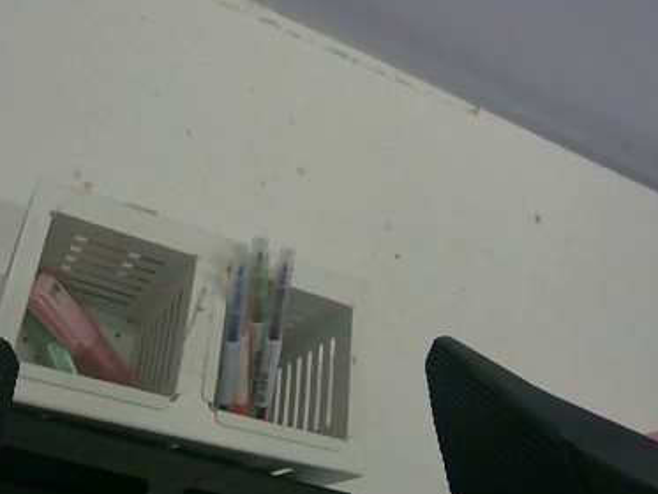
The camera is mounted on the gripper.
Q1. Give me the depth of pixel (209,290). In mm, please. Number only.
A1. 336

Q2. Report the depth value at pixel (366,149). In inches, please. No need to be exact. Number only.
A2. 25

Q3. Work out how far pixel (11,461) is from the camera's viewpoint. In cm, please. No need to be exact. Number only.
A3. 29

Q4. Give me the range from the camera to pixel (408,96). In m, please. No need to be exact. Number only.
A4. 0.68

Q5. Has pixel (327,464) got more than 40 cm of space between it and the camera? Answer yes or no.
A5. no

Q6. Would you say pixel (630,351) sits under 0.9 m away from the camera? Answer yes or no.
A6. yes

